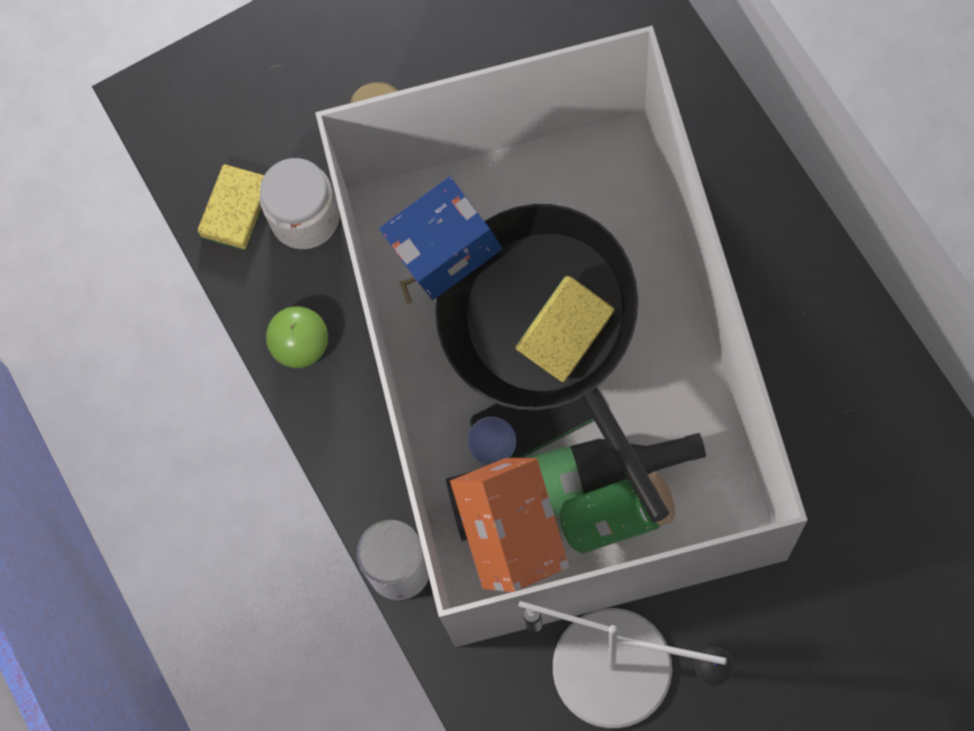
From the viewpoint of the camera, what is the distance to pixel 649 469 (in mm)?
2101

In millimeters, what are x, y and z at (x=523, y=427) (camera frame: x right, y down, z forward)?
(44, 75, 2166)

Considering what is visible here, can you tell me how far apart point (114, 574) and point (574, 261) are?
3.656ft

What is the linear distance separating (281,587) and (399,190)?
0.83m

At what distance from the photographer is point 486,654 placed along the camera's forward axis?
2.10 m

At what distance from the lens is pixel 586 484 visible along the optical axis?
2077 mm

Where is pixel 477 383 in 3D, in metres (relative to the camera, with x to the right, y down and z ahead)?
(-0.010, 0.020, 2.088)

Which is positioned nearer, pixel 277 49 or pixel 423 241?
pixel 423 241

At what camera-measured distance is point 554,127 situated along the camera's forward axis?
89.05 inches

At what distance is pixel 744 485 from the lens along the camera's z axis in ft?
7.01

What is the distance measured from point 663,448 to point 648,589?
16.5cm

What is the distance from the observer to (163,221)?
9.946ft

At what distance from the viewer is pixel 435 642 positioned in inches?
83.03

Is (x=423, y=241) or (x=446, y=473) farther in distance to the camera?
(x=446, y=473)

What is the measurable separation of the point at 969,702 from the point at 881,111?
125.6cm

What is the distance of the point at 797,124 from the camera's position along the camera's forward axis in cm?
218.8

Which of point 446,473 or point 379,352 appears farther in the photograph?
point 446,473

